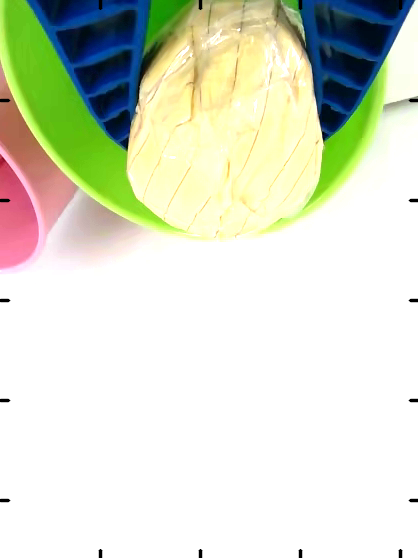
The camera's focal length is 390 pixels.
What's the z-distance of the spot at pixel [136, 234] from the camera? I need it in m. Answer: 0.403
